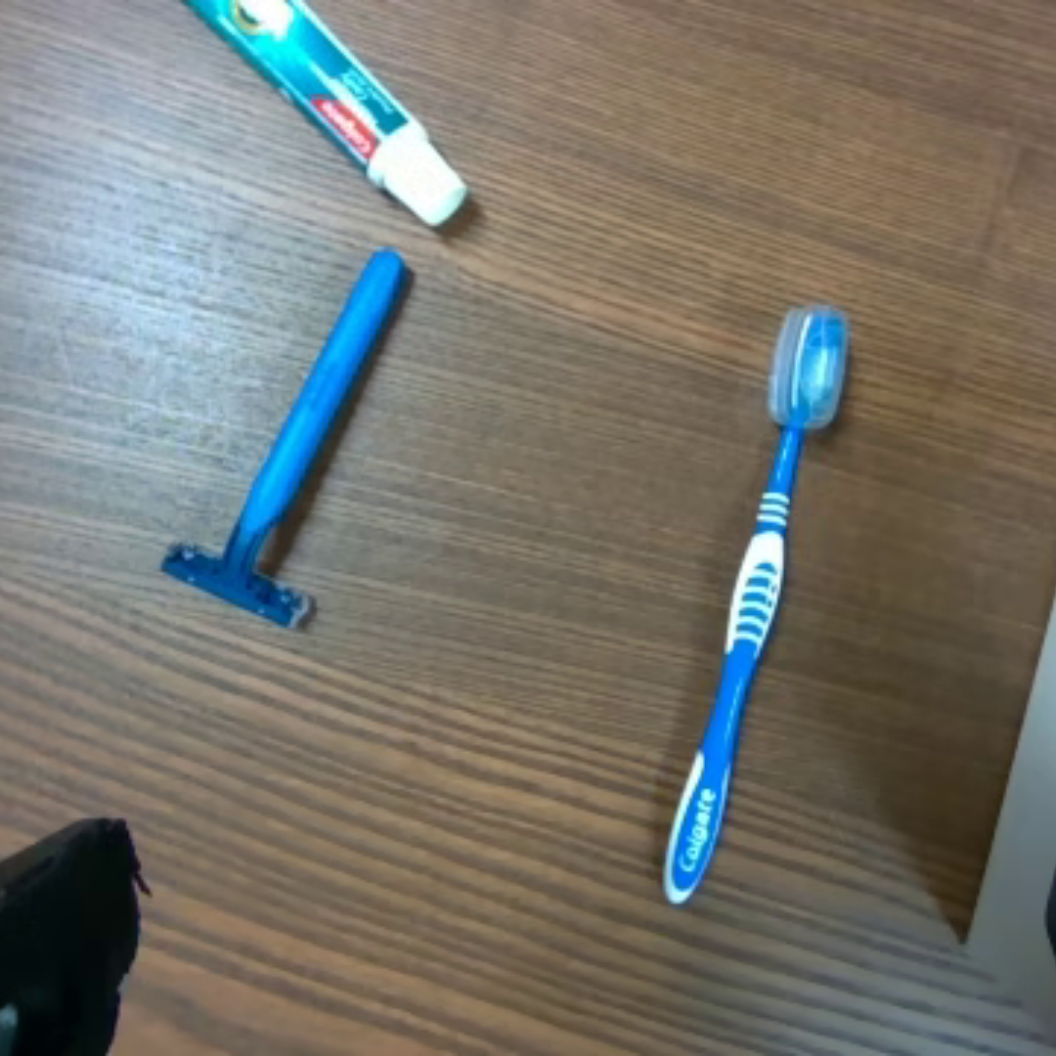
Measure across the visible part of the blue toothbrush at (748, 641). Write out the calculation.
Physical size ≈ 17.8 cm
Endpoints: (694, 892), (820, 310)
Apparent size = sqrt((820 - 694)^2 + (892 - 310)^2) = 595 px
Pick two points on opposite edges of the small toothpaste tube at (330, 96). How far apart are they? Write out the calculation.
Physical size ≈ 2.0 cm
Endpoints: (312, 116), (361, 65)
Apparent size = sqrt((361 - 312)^2 + (116 - 65)^2) = 71 px
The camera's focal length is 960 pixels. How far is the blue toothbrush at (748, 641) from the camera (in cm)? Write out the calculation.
Distance from the camera = focal length * physical size / apparent size = 960 * 17.8 / 595 = 28.7 cm
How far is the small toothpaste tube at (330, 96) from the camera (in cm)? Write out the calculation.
Distance from the camera = focal length * physical size / apparent size = 960 * 2.0 / 71 = 27.0 cm
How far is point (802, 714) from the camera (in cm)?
29.9
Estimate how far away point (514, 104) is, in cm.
29.2
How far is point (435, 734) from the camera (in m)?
0.290
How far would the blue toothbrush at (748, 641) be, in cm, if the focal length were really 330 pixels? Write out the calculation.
Distance from the camera = focal length * physical size / apparent size = 330 * 17.8 / 595 = 9.9 cm
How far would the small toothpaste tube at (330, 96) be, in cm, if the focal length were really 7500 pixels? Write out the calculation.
Distance from the camera = focal length * physical size / apparent size = 7500 * 2.0 / 71 = 211.3 cm
